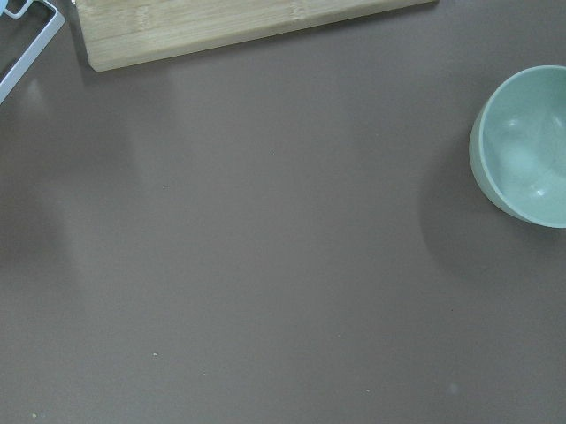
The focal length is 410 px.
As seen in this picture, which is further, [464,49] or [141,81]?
[464,49]

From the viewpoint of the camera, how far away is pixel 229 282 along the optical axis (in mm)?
357

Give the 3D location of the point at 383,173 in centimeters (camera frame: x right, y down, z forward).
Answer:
(9.1, -3.7, 37.5)

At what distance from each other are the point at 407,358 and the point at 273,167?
0.207 metres

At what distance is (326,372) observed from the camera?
1.174 feet

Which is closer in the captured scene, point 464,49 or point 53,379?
point 53,379

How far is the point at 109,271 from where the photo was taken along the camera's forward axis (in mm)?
350

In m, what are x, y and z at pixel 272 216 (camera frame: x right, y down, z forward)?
(-0.009, 0.002, 0.364)

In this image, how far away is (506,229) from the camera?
380mm

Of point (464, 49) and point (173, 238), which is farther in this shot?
point (464, 49)

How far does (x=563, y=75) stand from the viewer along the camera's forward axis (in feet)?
1.124

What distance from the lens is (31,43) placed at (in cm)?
35.2

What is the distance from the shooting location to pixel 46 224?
0.348 meters

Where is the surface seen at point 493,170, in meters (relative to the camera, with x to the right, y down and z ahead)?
(0.192, -0.041, 0.377)

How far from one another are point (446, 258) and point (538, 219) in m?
0.082

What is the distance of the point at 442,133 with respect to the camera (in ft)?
1.252

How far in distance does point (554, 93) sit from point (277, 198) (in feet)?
0.853

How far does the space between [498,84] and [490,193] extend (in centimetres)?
12.3

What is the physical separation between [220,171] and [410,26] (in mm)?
225

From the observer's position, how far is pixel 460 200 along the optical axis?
1.242 ft

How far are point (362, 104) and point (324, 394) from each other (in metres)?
0.260
